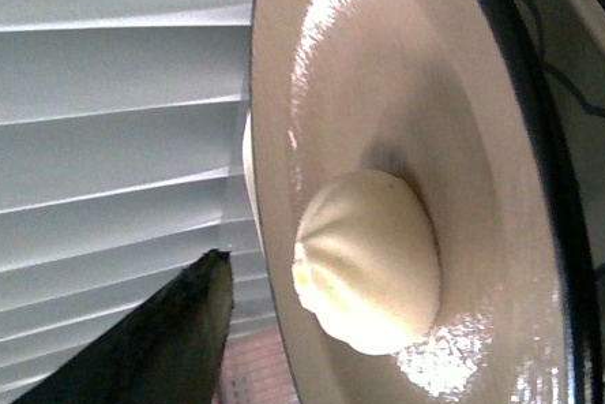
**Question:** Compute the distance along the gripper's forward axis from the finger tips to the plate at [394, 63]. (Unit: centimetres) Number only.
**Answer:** 8.6

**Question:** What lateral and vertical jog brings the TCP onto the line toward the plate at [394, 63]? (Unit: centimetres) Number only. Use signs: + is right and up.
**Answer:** (-0.5, 0.6)

